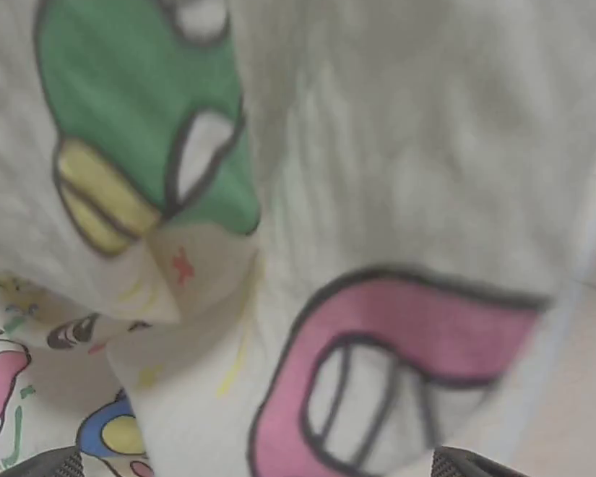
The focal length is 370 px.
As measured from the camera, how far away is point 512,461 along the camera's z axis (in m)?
0.136

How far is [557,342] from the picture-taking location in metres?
0.194

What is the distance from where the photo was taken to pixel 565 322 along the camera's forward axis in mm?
208

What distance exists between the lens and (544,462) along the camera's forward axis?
133 mm

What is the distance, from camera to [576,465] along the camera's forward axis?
129 millimetres

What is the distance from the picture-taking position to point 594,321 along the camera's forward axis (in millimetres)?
207

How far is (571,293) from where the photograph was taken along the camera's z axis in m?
0.232
